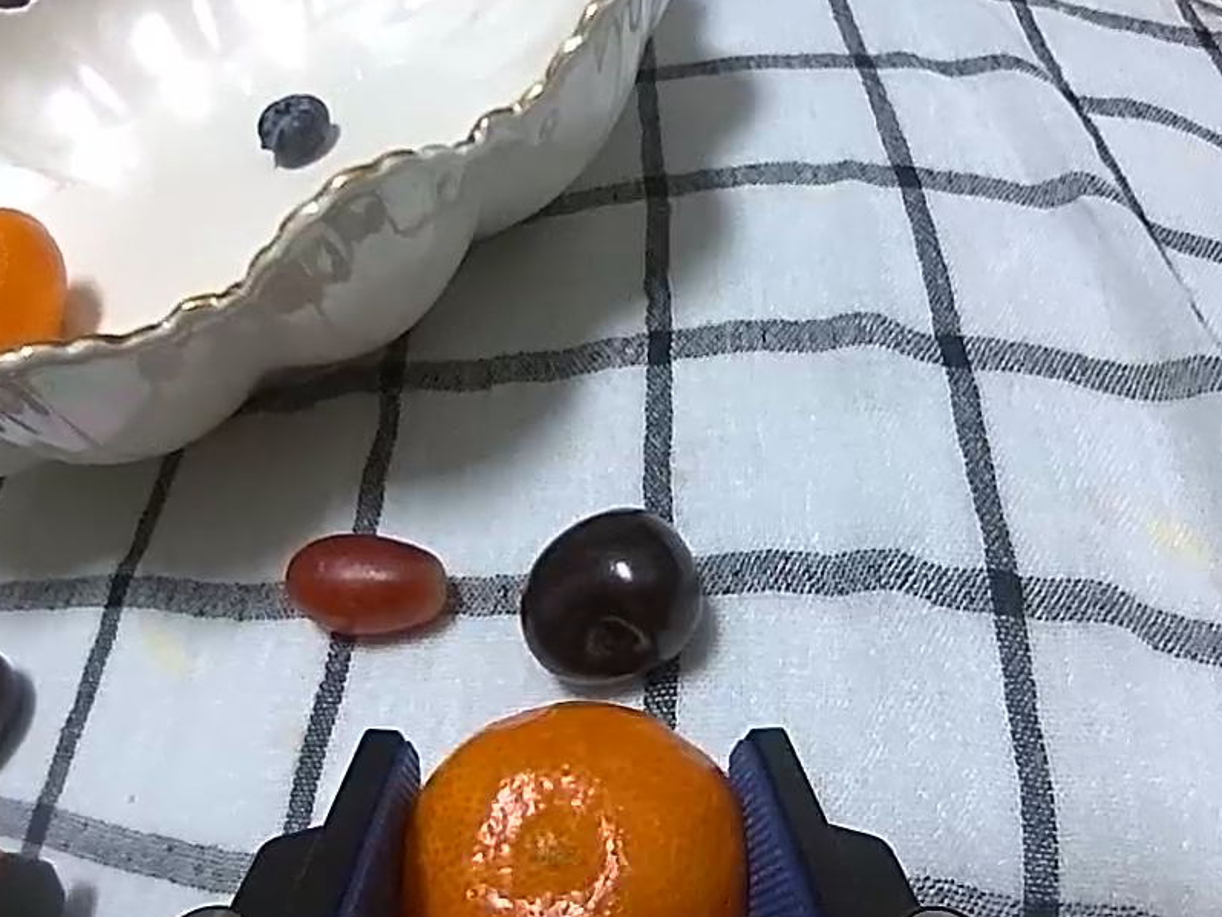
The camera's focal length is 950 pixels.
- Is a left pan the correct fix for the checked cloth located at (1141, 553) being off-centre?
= no
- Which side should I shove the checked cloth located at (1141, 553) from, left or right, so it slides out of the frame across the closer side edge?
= left
